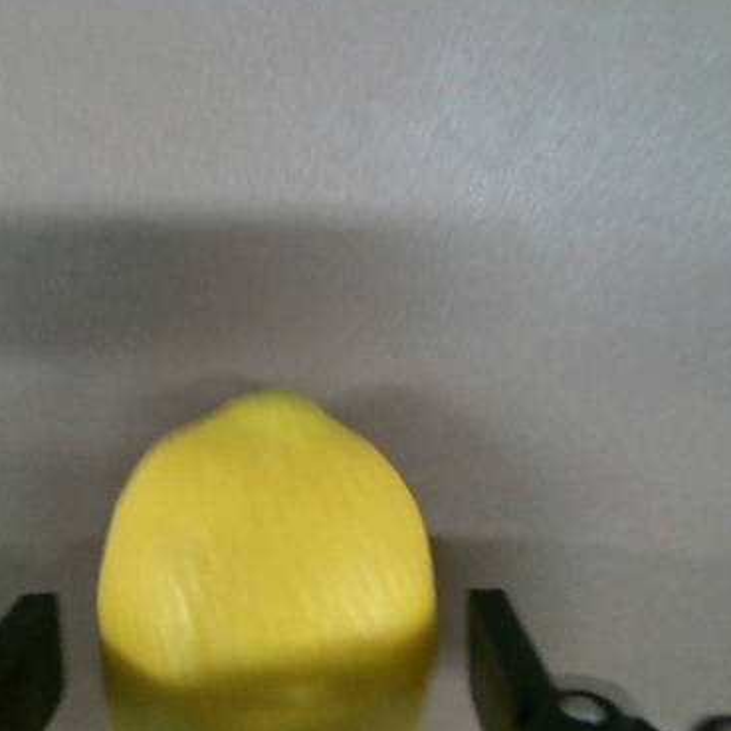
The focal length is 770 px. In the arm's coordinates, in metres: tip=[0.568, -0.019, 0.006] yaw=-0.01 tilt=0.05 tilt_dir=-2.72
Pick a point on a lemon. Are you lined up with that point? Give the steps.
Lemon: pixel (264, 605)
Where the gripper would land: (265, 609)
Gap right in the picture: about 0.006 m
Gap up in the picture: about 0.025 m
Picture right, in the arm's axes = (cos(yaw), sin(yaw)) = (cos(-0.01), sin(-0.01)) = (1.000, -0.010)
Picture up, in the arm's axes = (-sin(yaw), cos(yaw)) = (0.010, 1.000)
Move = gap right * picture right + gap up * picture up = 0.006 * (1.000, -0.010) + 0.025 * (0.010, 1.000) = (0.006, 0.025) m
Target = tip + move = (0.568, -0.019) + (0.006, 0.025) = (0.574, 0.006) m
Length of the move = sqrt(0.006^2 + 0.025^2) = 0.026 m
Lined up (within 0.02 m)? 0.026 >= 0.02, so no
